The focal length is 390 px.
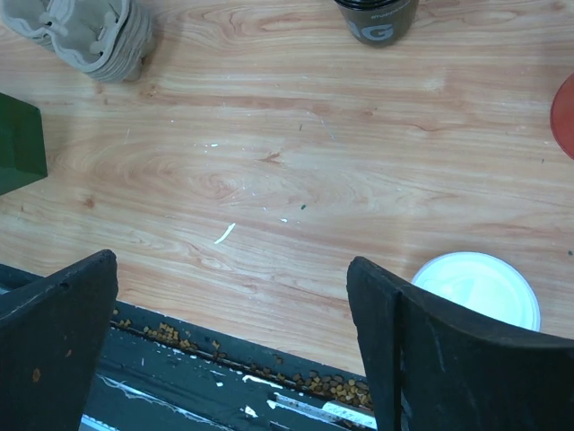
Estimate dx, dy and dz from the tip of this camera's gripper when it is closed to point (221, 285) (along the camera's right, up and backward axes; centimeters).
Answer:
(-5.4, -6.3, -28.7)

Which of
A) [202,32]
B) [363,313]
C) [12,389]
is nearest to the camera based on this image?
[12,389]

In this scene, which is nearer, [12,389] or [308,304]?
[12,389]

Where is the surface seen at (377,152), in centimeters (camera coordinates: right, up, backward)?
(9.0, 6.4, -40.1)

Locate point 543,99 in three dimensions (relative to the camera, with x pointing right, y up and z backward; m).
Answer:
(0.228, 0.104, -0.366)

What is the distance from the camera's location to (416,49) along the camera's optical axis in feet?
1.31

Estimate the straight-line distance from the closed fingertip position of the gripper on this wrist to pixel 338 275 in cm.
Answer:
26.7

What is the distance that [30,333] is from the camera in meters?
0.08

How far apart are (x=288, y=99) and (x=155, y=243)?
0.770 feet

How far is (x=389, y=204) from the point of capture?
1.291 feet

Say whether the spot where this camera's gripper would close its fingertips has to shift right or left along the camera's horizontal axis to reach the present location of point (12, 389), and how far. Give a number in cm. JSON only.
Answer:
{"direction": "left", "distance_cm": 3.8}

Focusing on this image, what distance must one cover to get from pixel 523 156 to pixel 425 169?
0.265 ft

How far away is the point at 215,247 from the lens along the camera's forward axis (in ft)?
1.45

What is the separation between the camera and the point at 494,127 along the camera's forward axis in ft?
1.23

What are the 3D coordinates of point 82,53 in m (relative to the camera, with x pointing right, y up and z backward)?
(-0.248, 0.197, -0.441)

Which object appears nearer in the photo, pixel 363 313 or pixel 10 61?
pixel 363 313

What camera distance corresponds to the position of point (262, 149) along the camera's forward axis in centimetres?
43.6

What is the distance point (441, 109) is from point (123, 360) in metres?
0.46

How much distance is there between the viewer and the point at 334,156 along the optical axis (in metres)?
0.41

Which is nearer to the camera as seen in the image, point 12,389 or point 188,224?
point 12,389

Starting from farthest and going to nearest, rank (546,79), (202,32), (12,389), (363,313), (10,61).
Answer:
(10,61) → (202,32) → (546,79) → (363,313) → (12,389)

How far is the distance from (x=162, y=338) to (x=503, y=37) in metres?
0.49

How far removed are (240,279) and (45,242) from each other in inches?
12.09

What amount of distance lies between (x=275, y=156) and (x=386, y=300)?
33.7cm

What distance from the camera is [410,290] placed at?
4.16 inches

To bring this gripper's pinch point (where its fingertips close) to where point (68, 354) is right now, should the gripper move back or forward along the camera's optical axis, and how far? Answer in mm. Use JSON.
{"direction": "back", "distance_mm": 45}

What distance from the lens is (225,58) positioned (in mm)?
459
